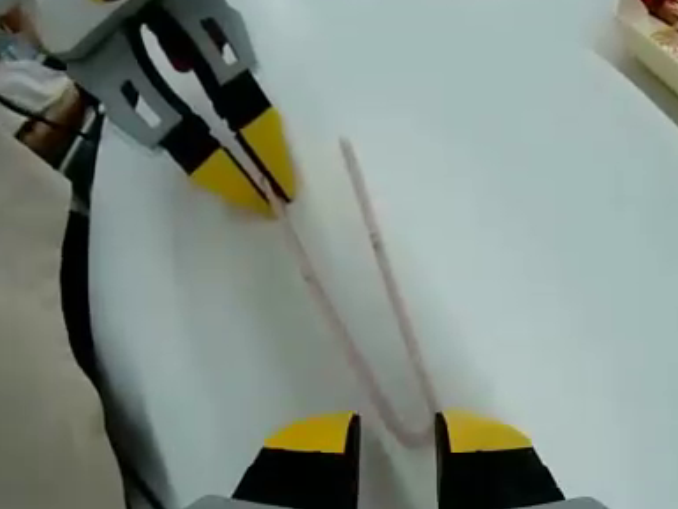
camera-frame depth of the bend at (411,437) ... 5.3 in
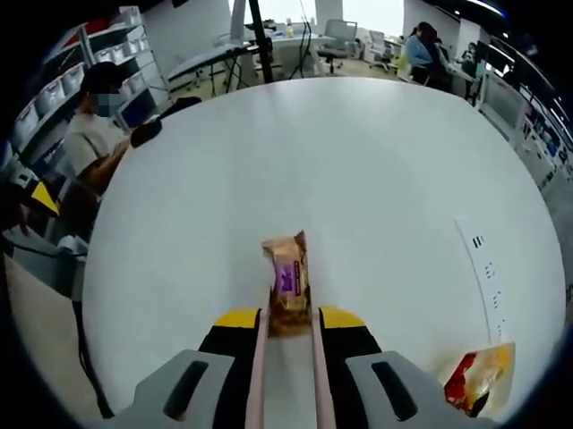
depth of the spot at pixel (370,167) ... 8.3 in
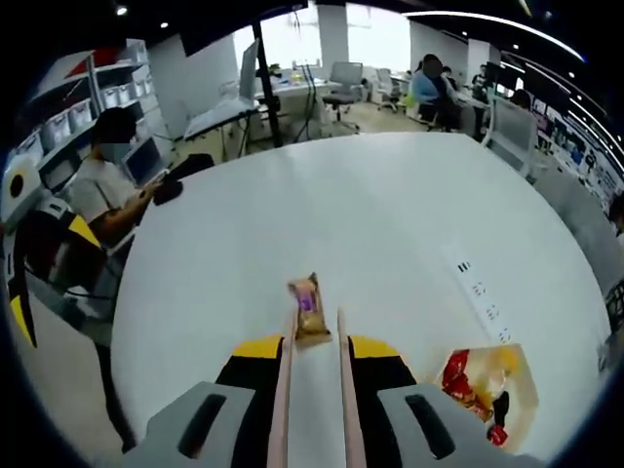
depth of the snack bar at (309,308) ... 8.6 in
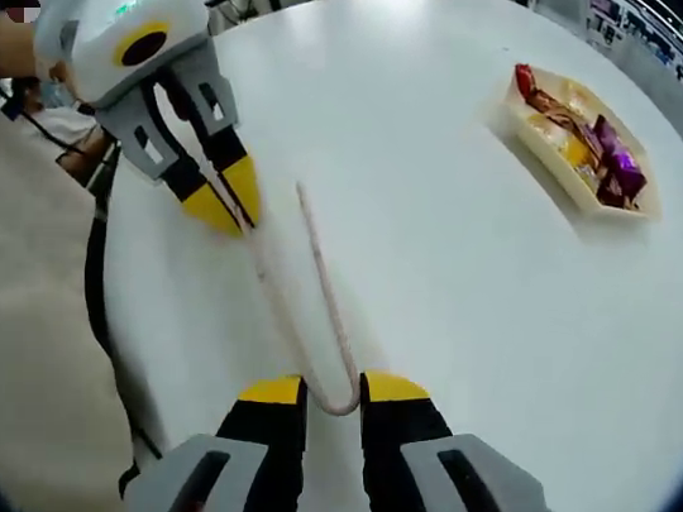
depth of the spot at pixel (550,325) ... 5.0 in
